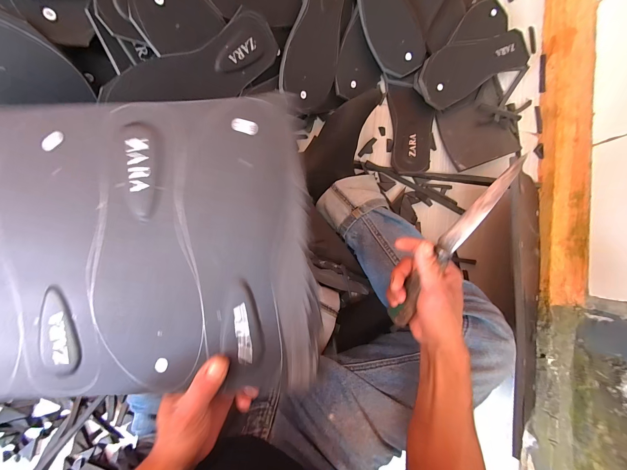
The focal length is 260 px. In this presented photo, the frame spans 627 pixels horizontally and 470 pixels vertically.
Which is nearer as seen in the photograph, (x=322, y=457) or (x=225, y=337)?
(x=225, y=337)

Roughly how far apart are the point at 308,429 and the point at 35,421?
46.4 centimetres

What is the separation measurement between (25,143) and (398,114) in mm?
545

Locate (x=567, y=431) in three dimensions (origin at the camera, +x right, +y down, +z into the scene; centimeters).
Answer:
(50.0, 38.7, 52.0)

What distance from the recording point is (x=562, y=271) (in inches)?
21.31

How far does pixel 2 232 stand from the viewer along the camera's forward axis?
0.24 meters

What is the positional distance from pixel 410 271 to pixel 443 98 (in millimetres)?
386

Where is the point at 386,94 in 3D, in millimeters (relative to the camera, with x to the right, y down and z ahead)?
(148, -283, 533)

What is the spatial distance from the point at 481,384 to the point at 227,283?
35.7 centimetres

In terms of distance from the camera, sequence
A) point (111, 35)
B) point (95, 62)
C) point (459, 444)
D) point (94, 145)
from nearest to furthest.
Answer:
point (94, 145) → point (459, 444) → point (111, 35) → point (95, 62)

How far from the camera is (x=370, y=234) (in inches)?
17.22

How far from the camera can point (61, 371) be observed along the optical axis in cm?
24.0

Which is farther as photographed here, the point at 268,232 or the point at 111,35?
the point at 111,35

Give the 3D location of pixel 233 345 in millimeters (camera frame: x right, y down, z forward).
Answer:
(-72, 100, 237)

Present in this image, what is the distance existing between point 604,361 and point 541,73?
60.2 centimetres

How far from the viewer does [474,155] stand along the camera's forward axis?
21.43 inches

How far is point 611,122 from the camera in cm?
52.2

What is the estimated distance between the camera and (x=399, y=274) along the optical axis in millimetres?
300

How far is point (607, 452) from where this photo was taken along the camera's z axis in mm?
464

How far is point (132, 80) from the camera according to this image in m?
0.32

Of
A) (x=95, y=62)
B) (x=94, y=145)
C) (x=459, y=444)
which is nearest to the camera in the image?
(x=94, y=145)

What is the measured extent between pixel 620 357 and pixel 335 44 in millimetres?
744

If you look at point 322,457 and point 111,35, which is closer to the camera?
point 111,35
